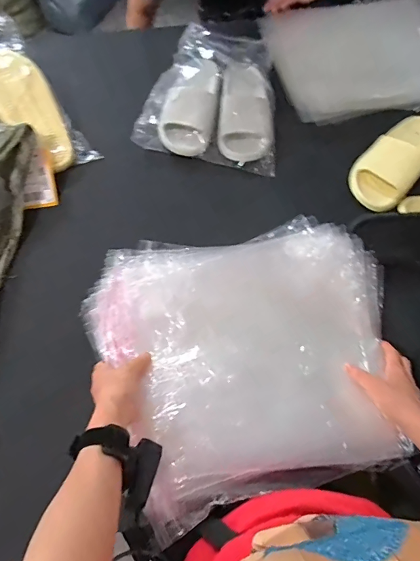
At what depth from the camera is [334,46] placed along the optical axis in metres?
0.909

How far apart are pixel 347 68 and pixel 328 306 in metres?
0.574

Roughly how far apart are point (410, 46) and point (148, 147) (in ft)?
2.400

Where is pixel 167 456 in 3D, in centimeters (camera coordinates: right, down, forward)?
(-5.3, 22.0, 49.3)

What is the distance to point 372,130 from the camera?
0.830 metres

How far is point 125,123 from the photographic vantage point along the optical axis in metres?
0.773

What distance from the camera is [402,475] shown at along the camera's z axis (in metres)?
0.477

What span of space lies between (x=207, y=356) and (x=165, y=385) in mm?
70

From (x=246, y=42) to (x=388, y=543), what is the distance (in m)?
0.953

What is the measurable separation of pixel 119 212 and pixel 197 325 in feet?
1.003

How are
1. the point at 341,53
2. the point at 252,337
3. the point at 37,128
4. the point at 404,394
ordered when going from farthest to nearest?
the point at 341,53 → the point at 37,128 → the point at 252,337 → the point at 404,394

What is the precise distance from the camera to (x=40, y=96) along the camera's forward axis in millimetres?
722

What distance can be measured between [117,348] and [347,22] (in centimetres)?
101.9

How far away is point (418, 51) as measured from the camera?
3.051ft

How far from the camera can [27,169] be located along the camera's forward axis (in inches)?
25.78

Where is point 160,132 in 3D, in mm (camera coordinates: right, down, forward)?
(-101, -299, 763)

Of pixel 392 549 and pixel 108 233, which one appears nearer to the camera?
pixel 392 549

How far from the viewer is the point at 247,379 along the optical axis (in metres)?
0.559

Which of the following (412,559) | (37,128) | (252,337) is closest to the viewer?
(412,559)

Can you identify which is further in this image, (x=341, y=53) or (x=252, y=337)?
(x=341, y=53)

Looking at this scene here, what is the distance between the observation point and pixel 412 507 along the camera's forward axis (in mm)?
473

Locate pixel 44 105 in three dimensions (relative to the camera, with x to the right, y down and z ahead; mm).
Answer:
(-317, -335, 722)
